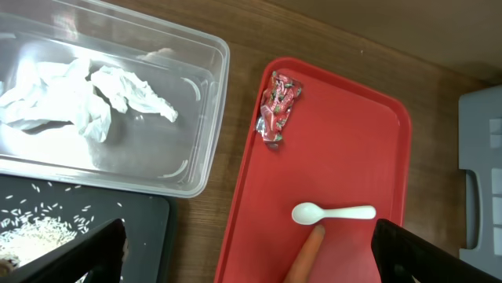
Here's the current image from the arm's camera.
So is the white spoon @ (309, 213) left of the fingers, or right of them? I'd say right.
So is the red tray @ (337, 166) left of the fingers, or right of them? I'd say right.
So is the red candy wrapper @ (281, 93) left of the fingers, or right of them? I'd say right.
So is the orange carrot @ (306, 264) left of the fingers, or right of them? I'd say right.
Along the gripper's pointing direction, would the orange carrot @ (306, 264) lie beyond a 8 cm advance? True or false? true
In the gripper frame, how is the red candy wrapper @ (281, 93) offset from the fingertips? Move the gripper 47 mm to the right, 37 mm down and 325 mm forward.
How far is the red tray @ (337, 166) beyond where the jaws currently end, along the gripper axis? Roughly 297 mm ahead of the tips.
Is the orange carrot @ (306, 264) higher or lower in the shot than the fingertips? In the shot, the orange carrot @ (306, 264) appears lower than the fingertips.
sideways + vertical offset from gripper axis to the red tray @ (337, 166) The alignment correction needed for the red tray @ (337, 166) in the end effector's frame is 146 mm to the right and 154 mm down.
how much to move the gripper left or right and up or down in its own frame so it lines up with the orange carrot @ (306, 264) To line the gripper up with the orange carrot @ (306, 264) in its own frame, it should move 79 mm to the right and 244 mm down.
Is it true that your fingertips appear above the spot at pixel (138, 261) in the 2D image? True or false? True.
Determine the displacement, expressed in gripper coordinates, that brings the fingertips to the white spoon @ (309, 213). The hand-frame displacement from the fingertips to the white spoon @ (309, 213) is 88 mm to the right, 195 mm down and 229 mm forward.
